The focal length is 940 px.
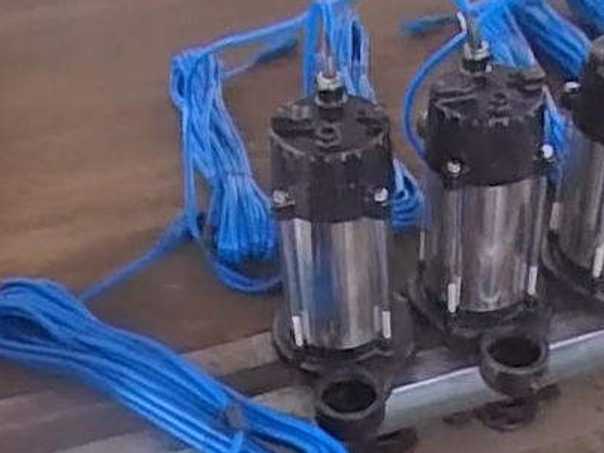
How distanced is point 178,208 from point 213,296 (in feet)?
0.436

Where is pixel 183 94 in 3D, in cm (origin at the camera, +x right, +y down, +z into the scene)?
(-13.6, -15.0, 107.5)

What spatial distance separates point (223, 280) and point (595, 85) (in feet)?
1.220

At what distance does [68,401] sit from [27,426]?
0.039 meters

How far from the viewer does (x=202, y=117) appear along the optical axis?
3.403 ft

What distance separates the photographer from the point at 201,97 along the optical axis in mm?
1046

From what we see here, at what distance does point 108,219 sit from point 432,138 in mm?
406

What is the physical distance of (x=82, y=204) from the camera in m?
0.987

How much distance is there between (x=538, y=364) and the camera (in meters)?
0.740

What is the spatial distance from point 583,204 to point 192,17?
67.4cm

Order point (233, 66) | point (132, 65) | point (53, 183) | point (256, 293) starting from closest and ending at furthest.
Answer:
1. point (256, 293)
2. point (53, 183)
3. point (233, 66)
4. point (132, 65)

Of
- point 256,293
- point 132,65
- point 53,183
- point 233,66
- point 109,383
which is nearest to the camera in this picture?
point 109,383

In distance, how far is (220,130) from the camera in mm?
1012

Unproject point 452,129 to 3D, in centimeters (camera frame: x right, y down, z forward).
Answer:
(11.1, -7.2, 68.6)

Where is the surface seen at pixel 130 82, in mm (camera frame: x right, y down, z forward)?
(-222, -186, 1226)

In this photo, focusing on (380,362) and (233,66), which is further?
(233,66)

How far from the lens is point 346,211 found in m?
0.677

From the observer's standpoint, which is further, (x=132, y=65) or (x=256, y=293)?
(x=132, y=65)

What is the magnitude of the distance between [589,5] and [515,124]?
55.7 centimetres

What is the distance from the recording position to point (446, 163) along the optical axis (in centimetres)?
70.0

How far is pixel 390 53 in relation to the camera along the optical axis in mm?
1137

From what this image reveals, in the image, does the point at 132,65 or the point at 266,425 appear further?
the point at 132,65

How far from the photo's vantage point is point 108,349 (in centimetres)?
78.4
